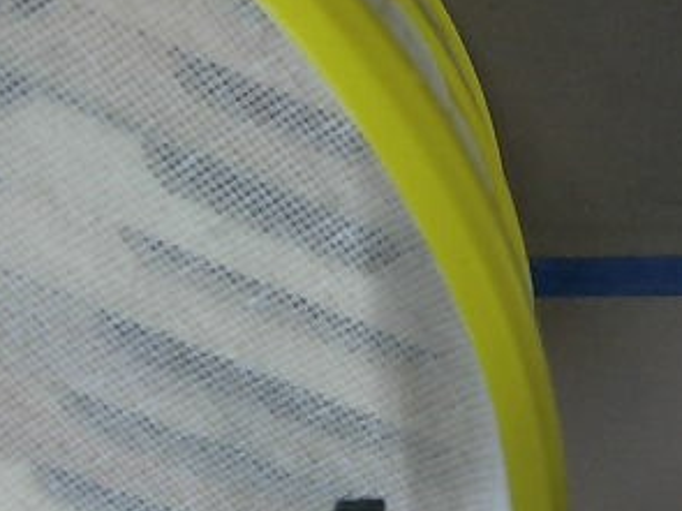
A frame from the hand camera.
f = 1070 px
> How far off is the spot at pixel column 357, row 10 from whoever took this picture?
a: 2 inches b: 5 inches
b
> what's the real distance the spot at pixel column 357, row 10 to the spot at pixel column 21, row 45
a: 2 inches b: 1 inch
a
> How far from the spot at pixel column 456, row 12 is the spot at pixel column 98, row 102?
a: 4 inches b: 2 inches
a
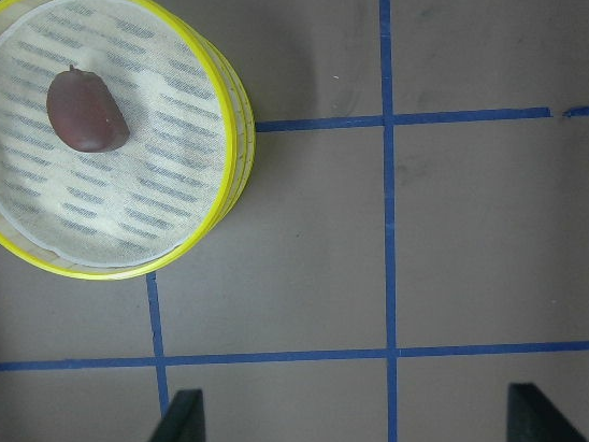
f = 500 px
> How far off is the spot at pixel column 321, row 207 from whoever took this picture?
a: 35 inches b: 19 inches
b
> what's the real distance the spot at pixel column 269, row 6 to the spot at pixel column 321, row 207
a: 8 inches b: 53 inches c: 28 inches d: 15 inches
a
> How far from the spot at pixel column 85, row 43 is the spot at pixel column 28, row 427?
a: 17 inches b: 36 inches
a
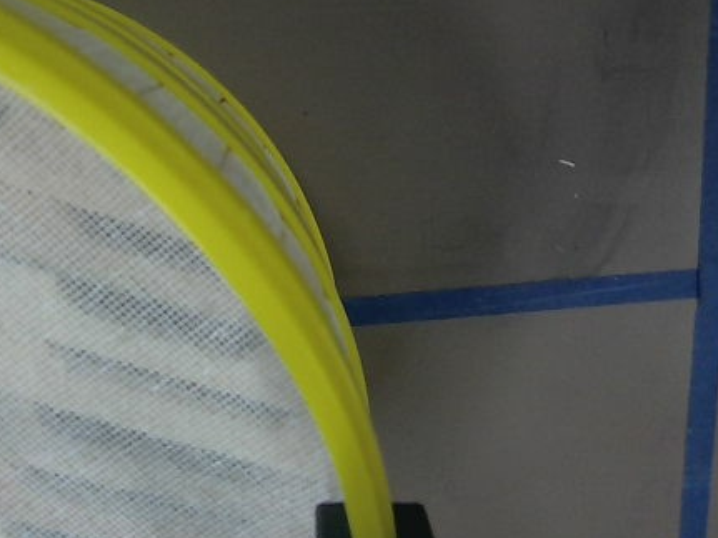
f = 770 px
> How far off is the spot at pixel column 332, row 363 from whoever took this picture?
a: 5 inches b: 11 inches
a
> what's the real distance the spot at pixel column 95, row 417 to the spot at pixel column 518, row 132
a: 3 inches b: 6 inches
b
> How far from the spot at pixel column 580, row 160 is the spot at pixel column 329, row 523?
a: 6 inches b: 11 inches c: 23 inches d: 3 inches
a
